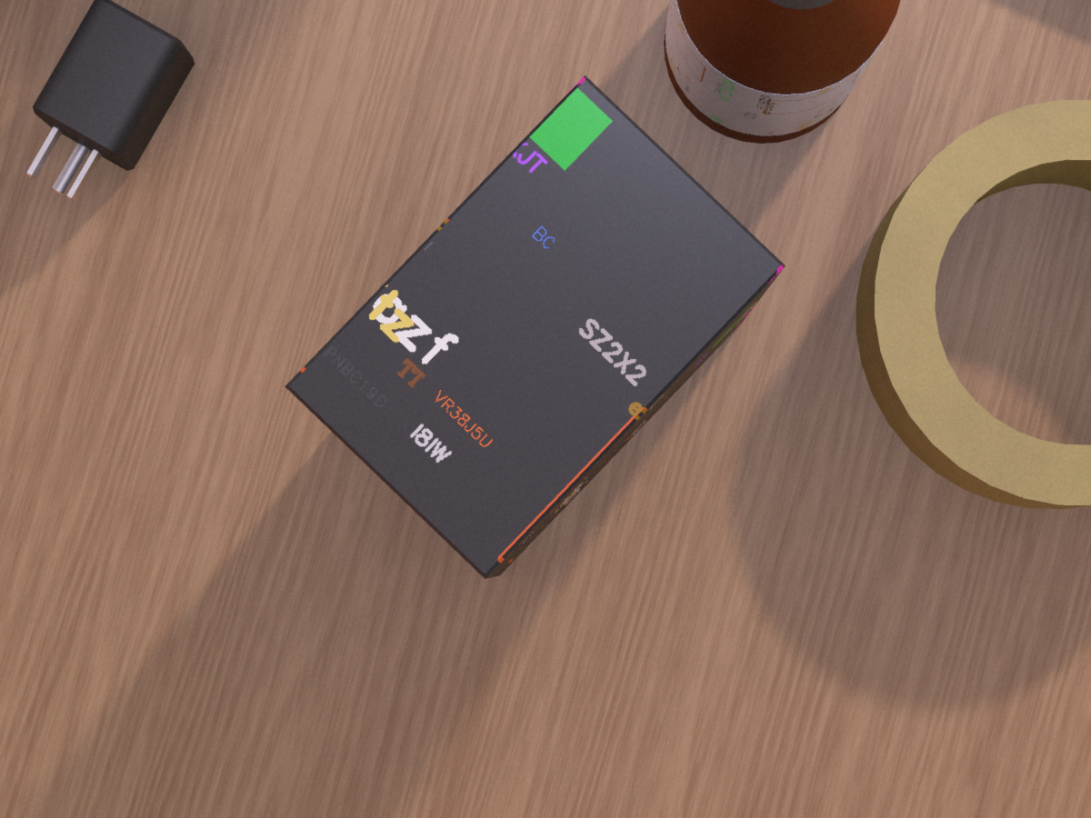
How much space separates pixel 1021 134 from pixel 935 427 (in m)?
0.082

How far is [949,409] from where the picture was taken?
2.487 ft

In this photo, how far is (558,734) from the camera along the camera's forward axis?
80.2cm

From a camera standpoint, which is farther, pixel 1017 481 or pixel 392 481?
pixel 1017 481

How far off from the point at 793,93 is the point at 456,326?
0.422ft

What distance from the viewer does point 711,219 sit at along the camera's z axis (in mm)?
648

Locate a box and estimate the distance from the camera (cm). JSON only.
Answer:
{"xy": [537, 329], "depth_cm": 64.7}

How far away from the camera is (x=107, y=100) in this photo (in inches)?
30.62

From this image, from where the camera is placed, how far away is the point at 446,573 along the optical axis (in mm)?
804

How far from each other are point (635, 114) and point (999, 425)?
0.457ft

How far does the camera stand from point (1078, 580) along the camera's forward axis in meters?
0.803

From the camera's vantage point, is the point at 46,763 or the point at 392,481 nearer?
the point at 392,481

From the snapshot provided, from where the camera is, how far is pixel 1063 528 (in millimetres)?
804

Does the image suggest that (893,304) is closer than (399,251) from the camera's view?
Yes

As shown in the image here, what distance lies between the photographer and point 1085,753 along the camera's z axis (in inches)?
31.53

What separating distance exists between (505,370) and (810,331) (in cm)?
18.2

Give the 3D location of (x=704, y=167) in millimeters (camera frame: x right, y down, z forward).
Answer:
(45, -68, 810)

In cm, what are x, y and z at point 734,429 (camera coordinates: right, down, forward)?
(5.3, 0.6, 80.6)
